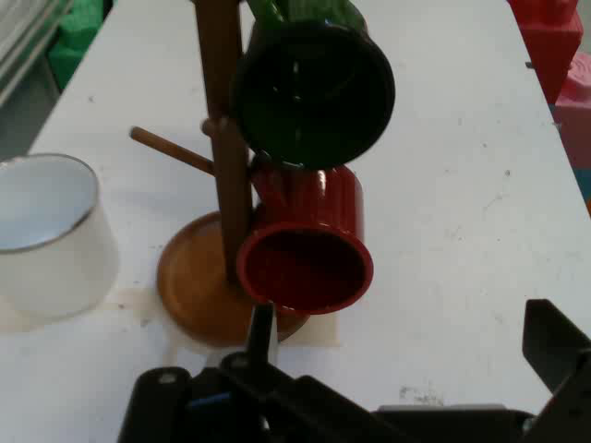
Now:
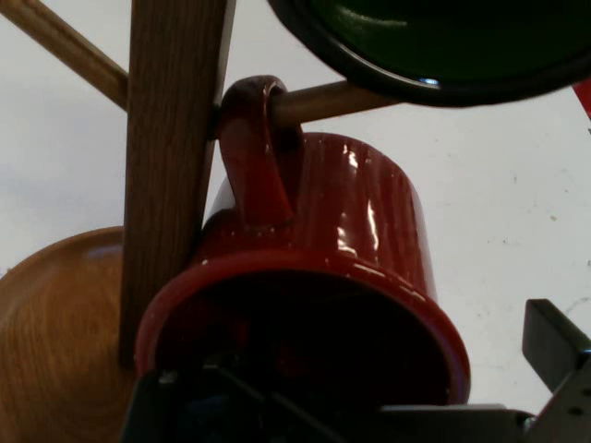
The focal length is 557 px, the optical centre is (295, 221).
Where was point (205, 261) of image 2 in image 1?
[256, 231]
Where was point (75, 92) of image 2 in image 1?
[163, 129]
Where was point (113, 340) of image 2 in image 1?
[221, 271]
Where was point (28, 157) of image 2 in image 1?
[150, 179]
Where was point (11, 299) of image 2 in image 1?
[169, 259]
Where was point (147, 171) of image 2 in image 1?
[225, 197]
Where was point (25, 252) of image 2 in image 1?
[165, 234]
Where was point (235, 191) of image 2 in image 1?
[262, 200]
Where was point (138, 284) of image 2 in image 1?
[230, 243]
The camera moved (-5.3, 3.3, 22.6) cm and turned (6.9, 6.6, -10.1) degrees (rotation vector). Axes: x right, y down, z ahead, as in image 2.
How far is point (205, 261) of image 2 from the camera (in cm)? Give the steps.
In image 1: (256, 231)
Lens distortion: small
With the camera's turn undone = (256, 231) rotated by (-6.9, -6.6, 10.1) degrees = (183, 286)
Shift in y = 286 − 261 = 25 px
Pixels from centre = 286 − 221 = 65 px
Depth = (focal length × move down − pixels from centre × move ahead) ÷ shift = (557 × 3.3 − 65 × 22.6) ÷ 25 = (1838.1 − 1469) ÷ 25 = 369.1 ÷ 25 = 14.8 cm
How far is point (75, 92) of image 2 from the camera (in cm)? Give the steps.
In image 1: (163, 129)
Lens distortion: small
With the camera's turn undone = (163, 129) rotated by (-6.9, -6.6, 10.1) degrees = (109, 167)
Shift in y = 167 − 92 = 75 px
Pixels from centre = 167 − 221 = -54 px
Depth = (focal length × move down − pixels from centre × move ahead) ÷ shift = (557 × 3.3 − (-54) × 22.6) ÷ 75 = (1838.1 − (-1220.4)) ÷ 75 = 3058.5 ÷ 75 = 40.8 cm
